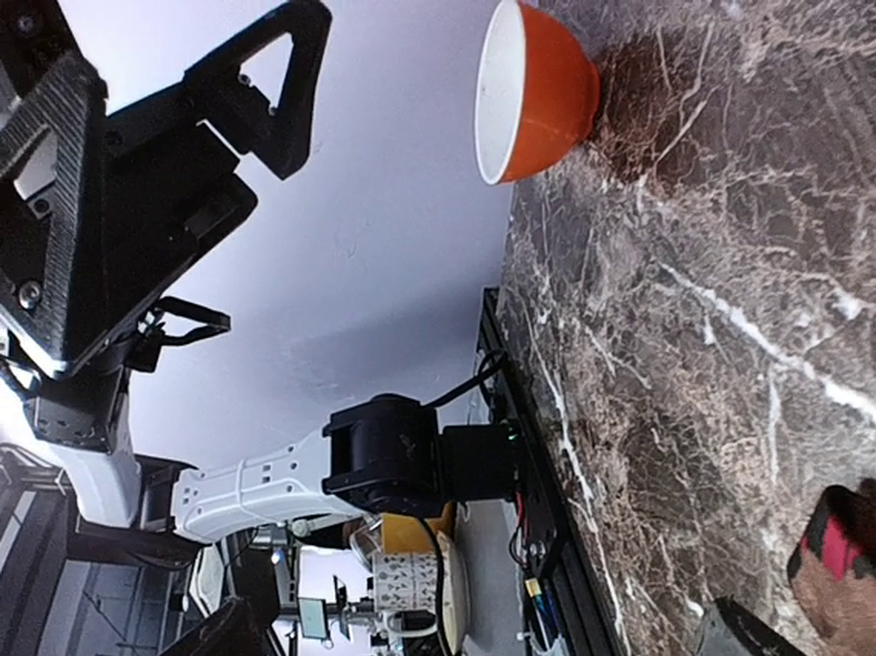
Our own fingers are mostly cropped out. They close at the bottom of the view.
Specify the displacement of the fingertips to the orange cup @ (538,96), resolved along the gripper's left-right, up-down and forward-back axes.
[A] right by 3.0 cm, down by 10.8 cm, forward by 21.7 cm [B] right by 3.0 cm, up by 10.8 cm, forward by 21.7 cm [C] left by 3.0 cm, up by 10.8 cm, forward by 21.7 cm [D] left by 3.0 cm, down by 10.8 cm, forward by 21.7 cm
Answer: B
